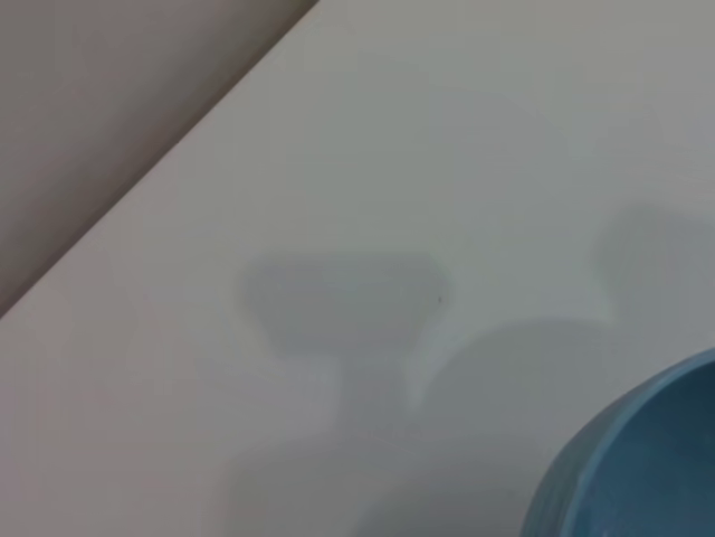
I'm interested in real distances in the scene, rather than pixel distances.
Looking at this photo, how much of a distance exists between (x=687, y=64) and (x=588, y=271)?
13.3 cm

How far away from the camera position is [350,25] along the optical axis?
0.414 meters

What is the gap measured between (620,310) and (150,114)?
290 mm

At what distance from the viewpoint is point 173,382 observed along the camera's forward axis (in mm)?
345

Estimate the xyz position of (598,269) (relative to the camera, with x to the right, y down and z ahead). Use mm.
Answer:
(121, -1, 334)

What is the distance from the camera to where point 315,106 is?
0.395m

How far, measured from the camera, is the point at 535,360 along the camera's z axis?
32.2 centimetres

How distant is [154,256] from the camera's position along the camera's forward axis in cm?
37.4

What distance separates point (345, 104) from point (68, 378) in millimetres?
212

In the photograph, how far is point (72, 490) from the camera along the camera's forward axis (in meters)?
0.332

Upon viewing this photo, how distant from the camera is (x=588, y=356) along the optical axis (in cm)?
31.9

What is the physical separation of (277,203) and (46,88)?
0.130 m

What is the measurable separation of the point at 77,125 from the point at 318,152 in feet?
0.440

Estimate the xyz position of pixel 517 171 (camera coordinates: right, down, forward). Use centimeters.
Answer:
(8.8, -5.3, 36.0)

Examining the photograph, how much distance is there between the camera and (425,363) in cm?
32.9

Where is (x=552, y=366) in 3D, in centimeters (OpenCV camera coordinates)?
(9.5, 4.4, 32.0)

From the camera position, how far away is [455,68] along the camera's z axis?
0.390 meters

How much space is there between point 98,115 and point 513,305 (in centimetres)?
25.2
